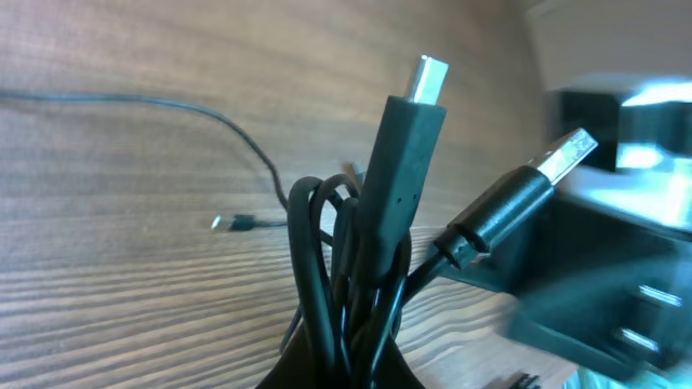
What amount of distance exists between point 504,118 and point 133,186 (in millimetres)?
608

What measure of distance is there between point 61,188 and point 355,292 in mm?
208

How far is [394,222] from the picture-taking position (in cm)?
8.7

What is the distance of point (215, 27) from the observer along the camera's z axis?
0.292 m

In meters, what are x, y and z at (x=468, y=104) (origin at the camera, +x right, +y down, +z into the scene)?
(0.195, -0.146, 0.559)

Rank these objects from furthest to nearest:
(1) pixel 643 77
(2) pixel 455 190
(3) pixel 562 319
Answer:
1. (1) pixel 643 77
2. (2) pixel 455 190
3. (3) pixel 562 319

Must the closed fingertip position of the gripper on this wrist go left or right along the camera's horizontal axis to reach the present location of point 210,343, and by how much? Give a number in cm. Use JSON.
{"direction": "left", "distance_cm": 9.3}

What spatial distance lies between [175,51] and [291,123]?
107 millimetres

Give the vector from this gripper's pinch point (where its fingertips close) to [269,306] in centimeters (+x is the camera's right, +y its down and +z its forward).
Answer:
(-5.9, 5.3, 17.8)

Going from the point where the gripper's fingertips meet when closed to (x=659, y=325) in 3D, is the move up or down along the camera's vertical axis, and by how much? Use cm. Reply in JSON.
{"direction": "down", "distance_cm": 2.0}

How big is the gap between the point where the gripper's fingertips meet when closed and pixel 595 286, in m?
0.107

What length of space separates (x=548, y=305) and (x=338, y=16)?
0.370 meters

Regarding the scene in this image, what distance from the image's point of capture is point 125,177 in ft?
0.744

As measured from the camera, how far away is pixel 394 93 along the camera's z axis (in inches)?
17.11

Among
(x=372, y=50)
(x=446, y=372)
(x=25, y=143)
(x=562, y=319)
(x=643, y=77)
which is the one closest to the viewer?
(x=562, y=319)

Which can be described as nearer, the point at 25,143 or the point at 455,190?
the point at 25,143

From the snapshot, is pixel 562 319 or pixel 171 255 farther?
pixel 171 255

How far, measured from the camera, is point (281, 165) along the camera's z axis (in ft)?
1.007

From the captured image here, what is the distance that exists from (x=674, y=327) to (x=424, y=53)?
0.444 meters

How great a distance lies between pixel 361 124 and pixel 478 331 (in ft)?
0.987

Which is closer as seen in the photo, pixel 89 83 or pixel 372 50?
pixel 89 83

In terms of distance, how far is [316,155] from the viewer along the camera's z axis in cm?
33.4

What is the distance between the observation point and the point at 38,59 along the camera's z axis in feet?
0.688

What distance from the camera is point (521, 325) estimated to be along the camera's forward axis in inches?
5.31

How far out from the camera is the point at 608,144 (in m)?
0.163

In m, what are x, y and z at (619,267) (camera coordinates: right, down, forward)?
(0.105, 0.028, 0.134)

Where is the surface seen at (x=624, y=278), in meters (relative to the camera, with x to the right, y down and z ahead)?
(0.108, 0.032, 0.135)
